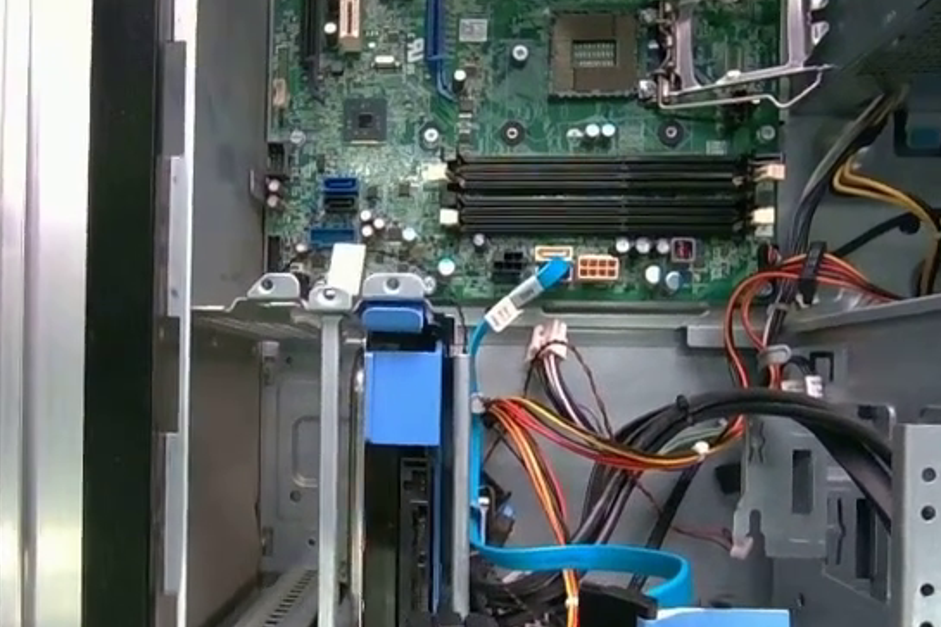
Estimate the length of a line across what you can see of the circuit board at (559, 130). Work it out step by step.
Real size ≈ 24.4 cm
Opposite edges: (270, 130), (777, 130)
Size in the image = 777 − 270 = 507 px
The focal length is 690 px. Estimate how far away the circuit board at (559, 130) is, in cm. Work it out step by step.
Distance from the camera = focal length × real size ÷ size in the image = 690 × 24.4 ÷ 507 = 33.2 cm
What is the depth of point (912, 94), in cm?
30.5
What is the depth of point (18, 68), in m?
0.369
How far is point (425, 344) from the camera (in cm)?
19.8
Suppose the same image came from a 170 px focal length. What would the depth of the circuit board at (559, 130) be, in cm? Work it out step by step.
Distance from the camera = focal length × real size ÷ size in the image = 170 × 24.4 ÷ 507 = 8.2 cm
